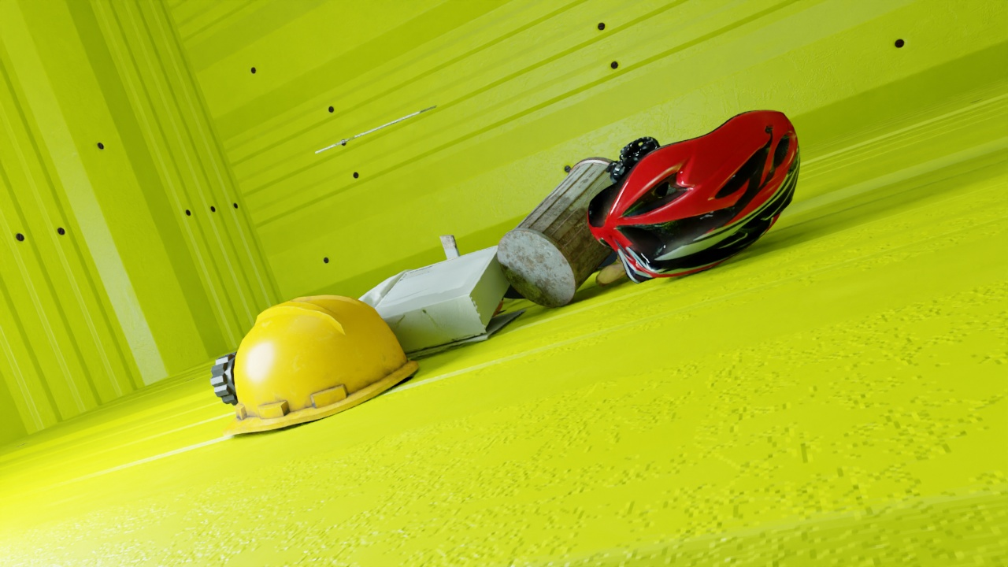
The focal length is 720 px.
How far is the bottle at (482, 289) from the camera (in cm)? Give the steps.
Edge pixels: (469, 253), (495, 314)
Physical size ≈ 10.0 cm
Size in pixels = √((495 − 469)² + (314 − 253)²) = 66 px
Depth = focal length × physical size ÷ size in pixels = 720 × 10.0 ÷ 66 = 109.1 cm
